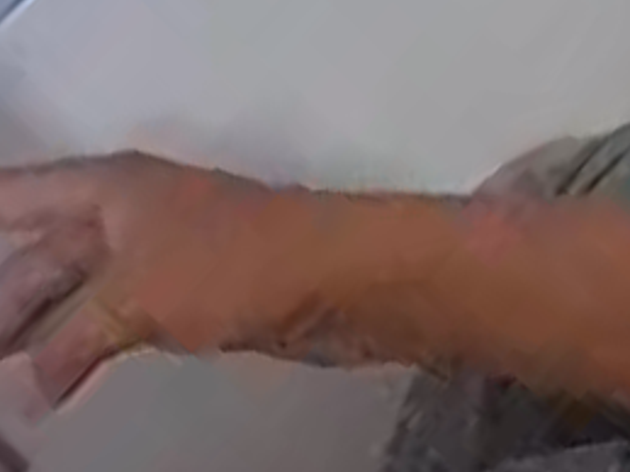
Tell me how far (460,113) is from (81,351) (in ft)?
1.378

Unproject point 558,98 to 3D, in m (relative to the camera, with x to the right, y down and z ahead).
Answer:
(0.130, -0.073, 0.880)

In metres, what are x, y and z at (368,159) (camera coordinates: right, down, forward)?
(0.029, -0.041, 0.896)

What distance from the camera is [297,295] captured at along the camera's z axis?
50.8cm

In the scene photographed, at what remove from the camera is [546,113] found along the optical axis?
0.882 metres

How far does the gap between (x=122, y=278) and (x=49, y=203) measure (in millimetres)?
39

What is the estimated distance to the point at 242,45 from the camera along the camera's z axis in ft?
2.926

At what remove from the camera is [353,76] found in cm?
89.2

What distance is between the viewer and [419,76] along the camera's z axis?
35.04 inches

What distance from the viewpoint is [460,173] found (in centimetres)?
89.7

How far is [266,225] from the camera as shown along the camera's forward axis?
510 mm

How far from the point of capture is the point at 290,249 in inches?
19.99

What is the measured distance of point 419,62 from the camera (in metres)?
0.889

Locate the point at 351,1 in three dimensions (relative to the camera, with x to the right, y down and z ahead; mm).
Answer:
(20, -125, 886)
